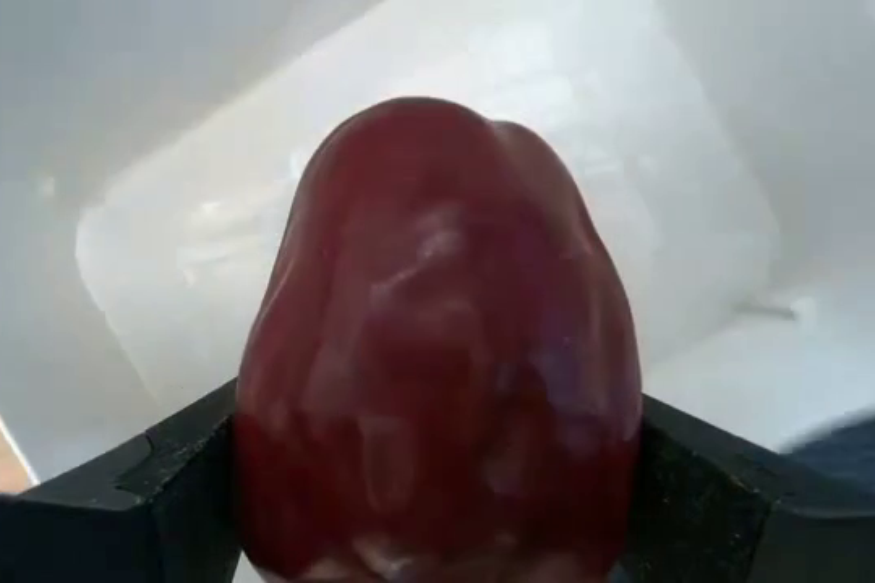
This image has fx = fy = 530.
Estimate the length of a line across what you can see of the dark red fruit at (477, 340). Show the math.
Physical size ~ 5.8 cm
Endpoints: (248, 340), (635, 340)
Apparent size = 635 - 248 = 387 px
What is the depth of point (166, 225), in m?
0.160
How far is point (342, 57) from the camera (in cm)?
15.3
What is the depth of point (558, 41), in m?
0.148
